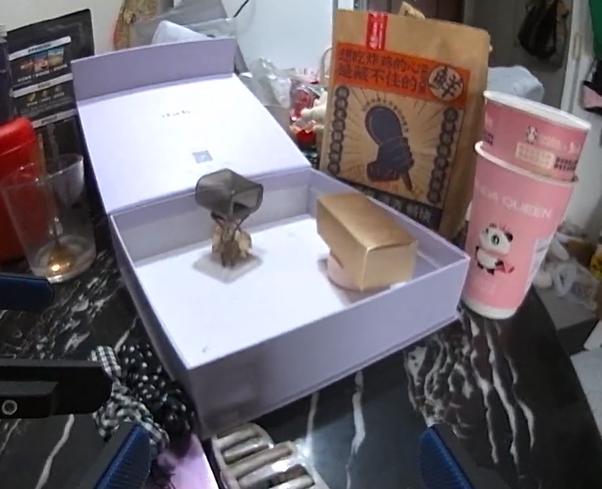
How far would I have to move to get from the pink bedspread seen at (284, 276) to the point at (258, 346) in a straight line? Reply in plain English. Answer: I can't see the pink bedspread here.
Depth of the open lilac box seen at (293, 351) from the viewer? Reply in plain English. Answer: The open lilac box seen at (293, 351) sits about 223 millimetres away.
